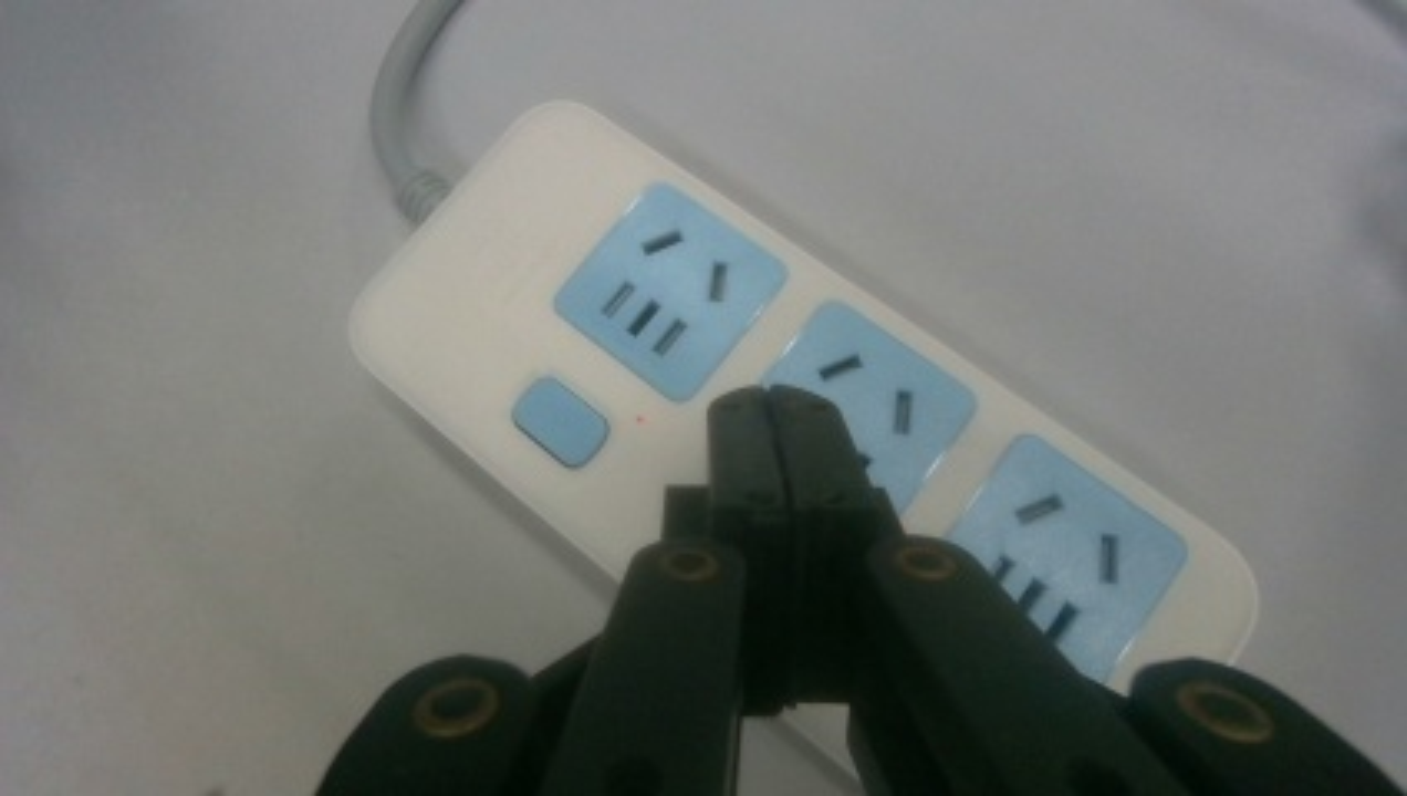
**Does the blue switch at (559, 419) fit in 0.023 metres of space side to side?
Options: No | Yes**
Yes

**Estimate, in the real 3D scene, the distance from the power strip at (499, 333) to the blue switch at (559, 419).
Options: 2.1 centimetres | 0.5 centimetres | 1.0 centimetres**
2.1 centimetres

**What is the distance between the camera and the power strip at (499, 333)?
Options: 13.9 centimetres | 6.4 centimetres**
13.9 centimetres

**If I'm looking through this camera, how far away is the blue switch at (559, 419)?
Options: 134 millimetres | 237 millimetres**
134 millimetres

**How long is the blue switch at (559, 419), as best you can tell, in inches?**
0.7 inches

